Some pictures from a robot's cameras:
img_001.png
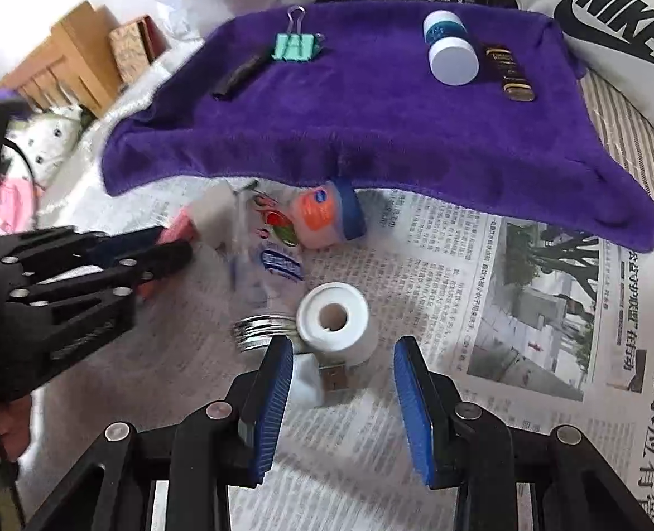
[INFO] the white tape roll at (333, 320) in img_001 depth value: 13.8 centimetres
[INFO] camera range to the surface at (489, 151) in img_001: 14.3 centimetres
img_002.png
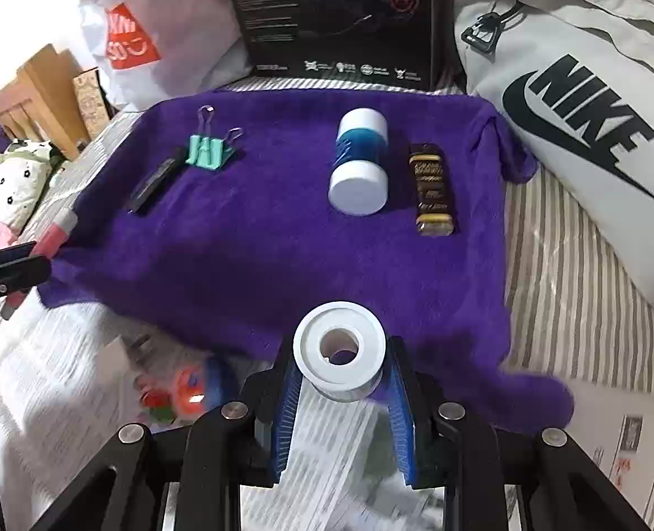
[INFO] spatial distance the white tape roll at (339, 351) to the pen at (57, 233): 19.2 centimetres
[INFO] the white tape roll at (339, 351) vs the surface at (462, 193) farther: the surface at (462, 193)
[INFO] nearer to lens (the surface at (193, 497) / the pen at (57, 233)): the surface at (193, 497)
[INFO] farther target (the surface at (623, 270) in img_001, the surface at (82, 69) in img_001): the surface at (82, 69) in img_001
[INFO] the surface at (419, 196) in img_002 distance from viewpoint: 21.3 centimetres
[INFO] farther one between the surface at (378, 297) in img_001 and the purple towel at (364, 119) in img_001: the purple towel at (364, 119) in img_001
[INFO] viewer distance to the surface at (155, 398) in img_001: 15.7 centimetres
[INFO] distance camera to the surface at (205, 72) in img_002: 33.6 centimetres
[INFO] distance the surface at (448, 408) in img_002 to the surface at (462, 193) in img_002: 17.1 centimetres
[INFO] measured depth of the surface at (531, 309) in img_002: 17.5 centimetres
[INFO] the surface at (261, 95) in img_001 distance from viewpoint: 25.8 centimetres
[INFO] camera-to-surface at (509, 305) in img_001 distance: 14.5 centimetres
